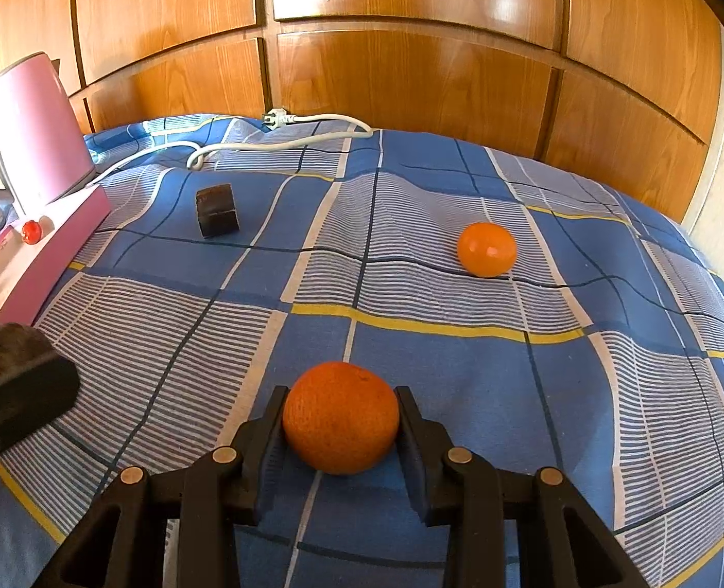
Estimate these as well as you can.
Question: How much more remote from the camera is pixel x=269, y=75 than pixel x=130, y=332? A rough figure will do. Don't use digits.
Answer: Twenty-one centimetres.

Question: Given 30 centimetres, is pixel x=484, y=279 nearer the camera than that?
Answer: Yes.

Question: Tell me whether pixel x=445, y=446 is closer to the camera than pixel x=514, y=190.
Answer: Yes.

Question: Say whether pixel x=216, y=207 sits closer to the lens than pixel x=254, y=366 does.
Answer: No.

Question: In the actual world, pixel x=130, y=332 is how far from pixel x=445, y=446? A rough figure will do. Don't use digits.
Answer: Sixteen centimetres.

Question: Between pixel x=514, y=190 and pixel x=254, y=366, what's the distance? A rough figure will do. Don't use digits.
Answer: Twenty-eight centimetres.

Question: what is distance between pixel x=216, y=207 and pixel x=484, y=279
A rough figure will do. Don't use digits.
Answer: Eighteen centimetres.

